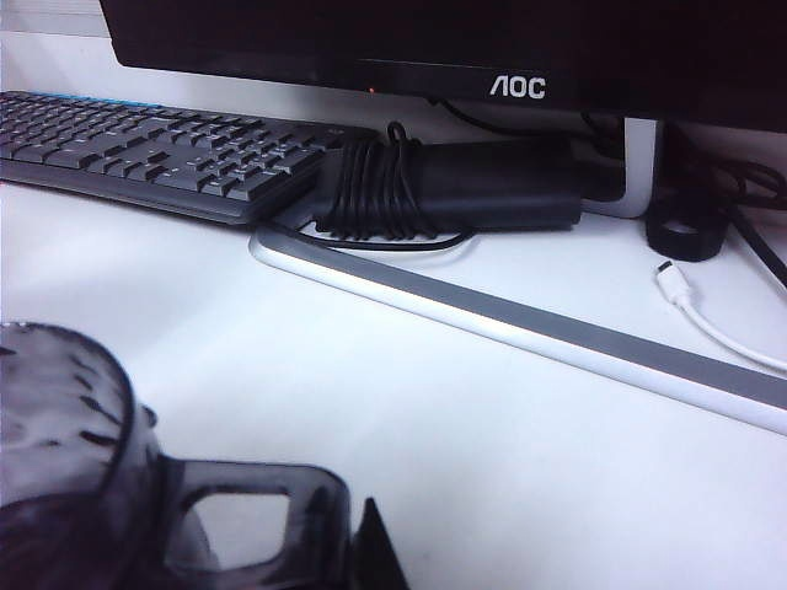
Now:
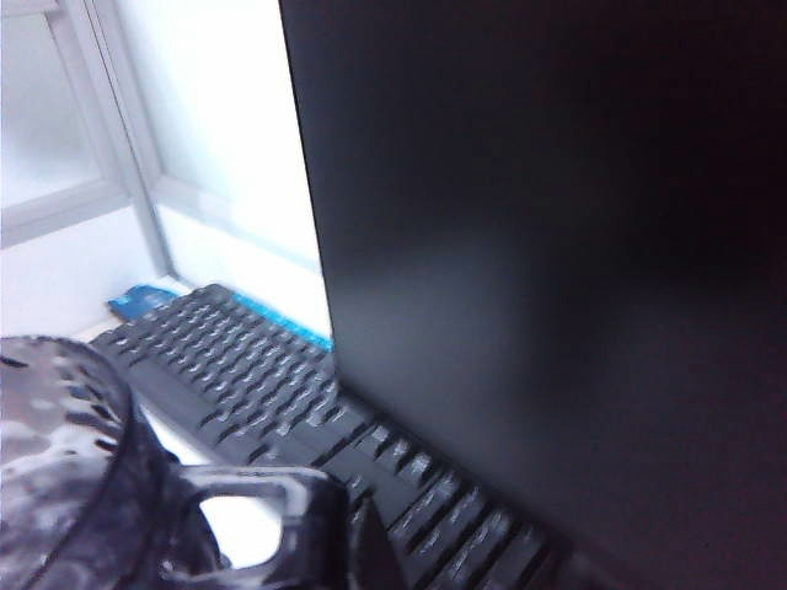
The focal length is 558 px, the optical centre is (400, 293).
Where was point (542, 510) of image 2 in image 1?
[272, 46]
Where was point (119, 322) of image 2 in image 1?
out of view
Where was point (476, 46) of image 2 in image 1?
out of view
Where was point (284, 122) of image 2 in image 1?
out of view
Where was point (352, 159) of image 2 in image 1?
out of view
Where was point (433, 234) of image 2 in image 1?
out of view
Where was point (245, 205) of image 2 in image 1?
out of view
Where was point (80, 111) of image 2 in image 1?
out of view
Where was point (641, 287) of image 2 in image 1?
out of view
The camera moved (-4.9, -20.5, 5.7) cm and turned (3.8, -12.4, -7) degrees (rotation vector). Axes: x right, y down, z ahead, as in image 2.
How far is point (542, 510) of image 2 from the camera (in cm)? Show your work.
Same point in image 1: (272, 46)
Lens distortion: small
Corrected for the turn = (272, 46) rotated by (-3.8, 12.4, 7) degrees = (424, 88)
Parallax in y = 88 - 510 = -422 px
Pixels from centre = 88 - 293 = -205 px
Depth = (focal length × move down - pixels from centre × move ahead) / parallax = (558 × (-20.5) - (-205) × 5.7) / (-422) = (-11439 - (-1168.5)) / (-422) = -10270.5 / (-422) = 24.3 cm
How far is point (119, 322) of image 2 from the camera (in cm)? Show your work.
Same point in image 1: out of view, so can't triangulate
Depth by eye ≈ 66.9 cm
